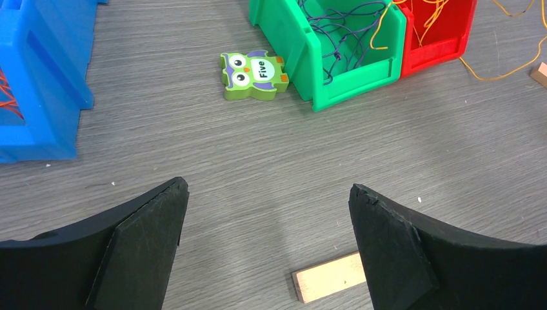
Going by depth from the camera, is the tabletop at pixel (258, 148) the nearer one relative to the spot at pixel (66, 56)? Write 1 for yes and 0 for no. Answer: 0
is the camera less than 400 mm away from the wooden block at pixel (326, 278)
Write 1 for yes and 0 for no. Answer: 1
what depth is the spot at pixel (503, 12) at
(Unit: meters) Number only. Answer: 0.475
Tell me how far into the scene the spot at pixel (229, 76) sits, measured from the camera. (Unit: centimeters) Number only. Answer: 28.7
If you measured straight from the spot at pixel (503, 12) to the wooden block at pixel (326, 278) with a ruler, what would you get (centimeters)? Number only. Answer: 55.0
